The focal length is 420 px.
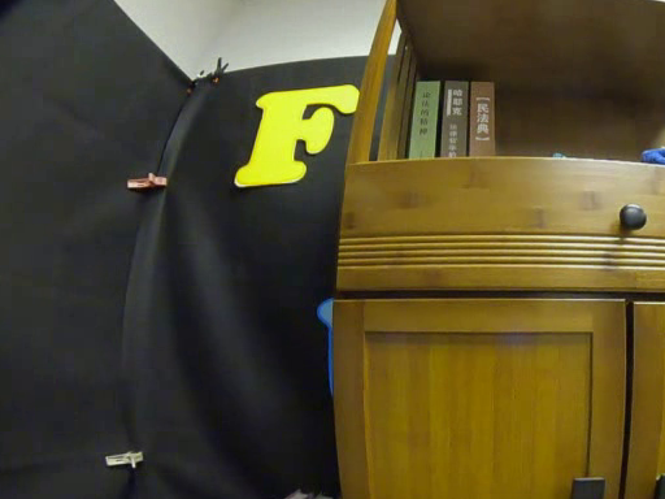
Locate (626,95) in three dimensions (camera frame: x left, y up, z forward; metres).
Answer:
(-0.582, 0.425, 0.689)

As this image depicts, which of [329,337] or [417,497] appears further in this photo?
[329,337]

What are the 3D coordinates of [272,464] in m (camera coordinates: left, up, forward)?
(0.175, -0.523, 0.824)

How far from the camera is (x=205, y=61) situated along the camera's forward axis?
1251 millimetres

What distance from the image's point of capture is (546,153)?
74.2 cm

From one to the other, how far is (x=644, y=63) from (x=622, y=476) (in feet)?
2.677

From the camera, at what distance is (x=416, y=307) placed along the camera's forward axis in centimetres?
37.0

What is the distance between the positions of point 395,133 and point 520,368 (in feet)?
1.456

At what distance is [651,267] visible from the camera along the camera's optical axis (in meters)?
0.292

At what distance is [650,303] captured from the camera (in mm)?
285

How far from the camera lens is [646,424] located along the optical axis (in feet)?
0.843

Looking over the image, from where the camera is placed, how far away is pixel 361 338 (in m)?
0.383

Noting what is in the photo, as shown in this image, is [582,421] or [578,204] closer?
[582,421]

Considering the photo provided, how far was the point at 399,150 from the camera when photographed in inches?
25.07

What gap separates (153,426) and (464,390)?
33.62 inches

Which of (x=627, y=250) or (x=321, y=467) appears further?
(x=321, y=467)

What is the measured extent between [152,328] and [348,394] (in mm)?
736
